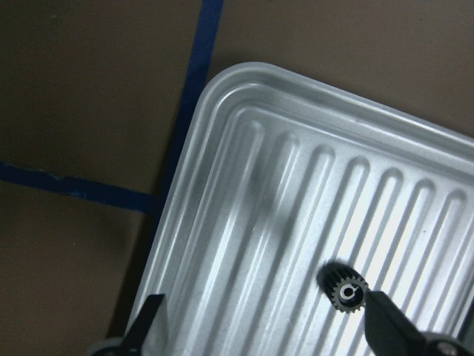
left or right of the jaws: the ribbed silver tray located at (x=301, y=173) right
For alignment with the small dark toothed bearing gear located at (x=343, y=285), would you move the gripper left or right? right
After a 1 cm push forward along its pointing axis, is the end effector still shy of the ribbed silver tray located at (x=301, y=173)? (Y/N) Y
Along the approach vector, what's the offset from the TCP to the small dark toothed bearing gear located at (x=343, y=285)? 1.8 cm
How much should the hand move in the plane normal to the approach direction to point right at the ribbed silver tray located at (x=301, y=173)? 2.1 cm to the right, then 5.7 cm up
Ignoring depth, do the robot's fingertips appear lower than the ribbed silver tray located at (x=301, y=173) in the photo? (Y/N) Y
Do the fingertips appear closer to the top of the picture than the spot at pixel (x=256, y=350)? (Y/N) Y
